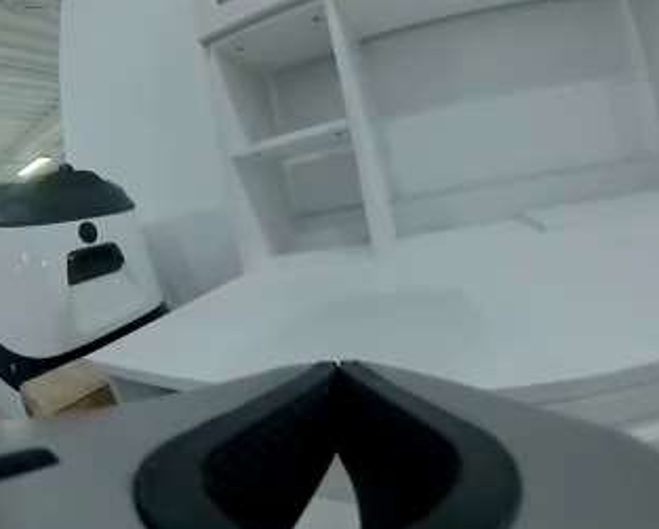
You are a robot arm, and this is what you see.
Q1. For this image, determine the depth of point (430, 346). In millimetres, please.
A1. Somewhere near 262 mm.

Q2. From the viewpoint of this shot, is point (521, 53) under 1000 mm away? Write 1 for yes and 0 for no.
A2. 1

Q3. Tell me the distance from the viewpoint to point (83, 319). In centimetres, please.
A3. 64.5 cm.

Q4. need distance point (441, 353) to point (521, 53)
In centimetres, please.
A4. Best guess: 71.5 cm.

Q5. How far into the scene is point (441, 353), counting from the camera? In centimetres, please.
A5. 24.9 cm, roughly.

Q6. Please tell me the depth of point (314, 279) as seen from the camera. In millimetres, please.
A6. Close to 530 mm.

